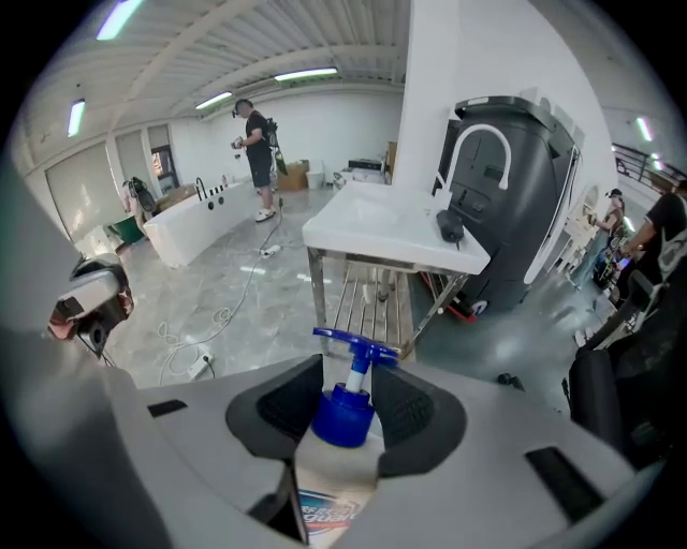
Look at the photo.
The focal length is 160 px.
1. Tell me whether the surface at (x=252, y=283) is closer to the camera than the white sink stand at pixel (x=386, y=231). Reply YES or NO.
NO
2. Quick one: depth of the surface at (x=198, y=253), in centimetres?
About 176.3 cm
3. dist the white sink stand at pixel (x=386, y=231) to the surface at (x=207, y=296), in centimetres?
About 165.5 cm
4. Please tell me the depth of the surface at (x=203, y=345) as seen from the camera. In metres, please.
About 0.909 m
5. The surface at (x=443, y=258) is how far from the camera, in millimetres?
About 400 mm
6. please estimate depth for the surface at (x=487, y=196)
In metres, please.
About 0.554 m
